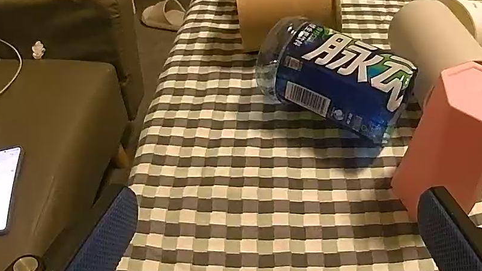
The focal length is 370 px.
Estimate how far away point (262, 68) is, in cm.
27.3
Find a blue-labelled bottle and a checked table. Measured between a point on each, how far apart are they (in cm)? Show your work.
Blue-labelled bottle: pixel (339, 79), depth ≈ 24.5 cm
Checked table: pixel (291, 217), depth ≈ 22.9 cm
Offset across the image ≈ 9.5 cm
Depth offset = 24.5 - 22.9 = 1.6 cm
Straight-line distance = √(offset across the image² + depth offset²) = √(9.5² + 1.6²) = 9.6 cm
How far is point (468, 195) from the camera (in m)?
0.20
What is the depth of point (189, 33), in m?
0.39
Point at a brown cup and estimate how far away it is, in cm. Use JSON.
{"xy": [285, 1], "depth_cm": 30.9}
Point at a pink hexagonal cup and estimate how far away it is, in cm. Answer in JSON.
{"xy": [459, 139], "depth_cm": 17.8}
